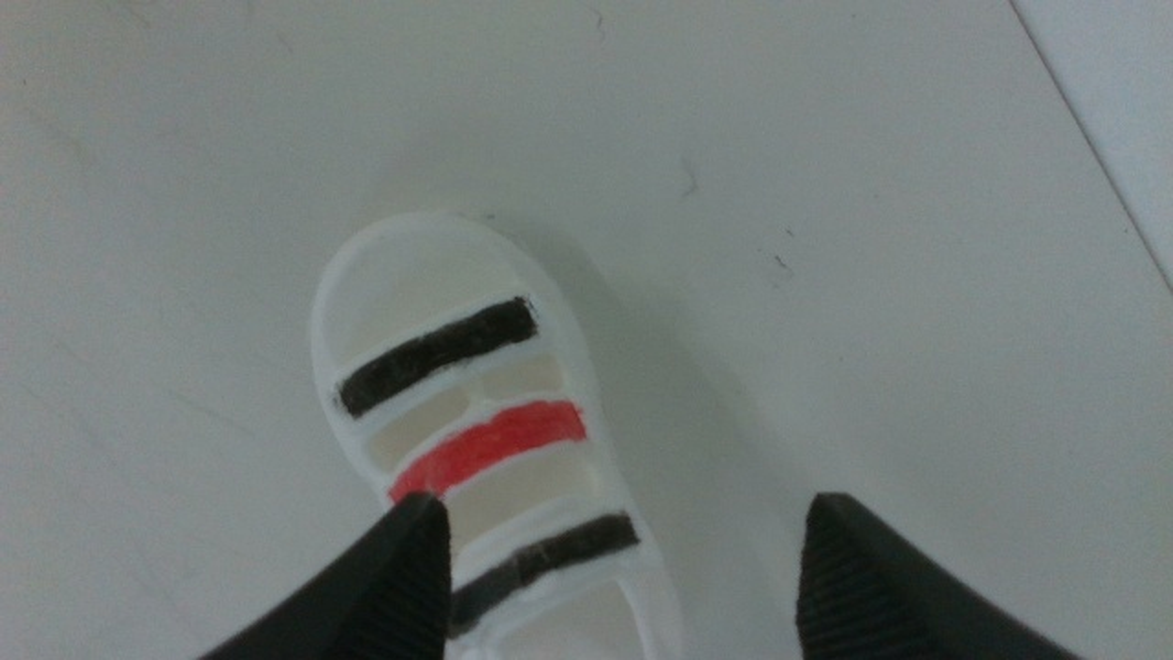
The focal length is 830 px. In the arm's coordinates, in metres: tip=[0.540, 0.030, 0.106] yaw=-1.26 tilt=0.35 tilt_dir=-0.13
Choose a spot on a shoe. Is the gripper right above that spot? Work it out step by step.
Shoe: at (481, 440)
Where the gripper would land: (569, 458)
Gap right in the image ≈ -0.020 m
Gap up in the image ≈ 0.005 m
Image right, in the arm's axes = (cos(yaw), sin(yaw)) = (cos(-1.26), sin(-1.26)) = (0.306, -0.952)
Image up, in the arm's axes = (-sin(yaw), cos(yaw)) = (0.952, 0.306)
Move = gap right × image right + gap up × image up = -0.020 × (0.306, -0.952) + 0.005 × (0.952, 0.306) = (-0.001, 0.021) m
New position = tip + move = (0.540, 0.030) + (-0.001, 0.021) = (0.539, 0.051) m
Length of the move = √((-0.001)² + 0.021²) = 0.021 m
Lined up (within 0.02 m)? 0.021 ≥ 0.02, so no
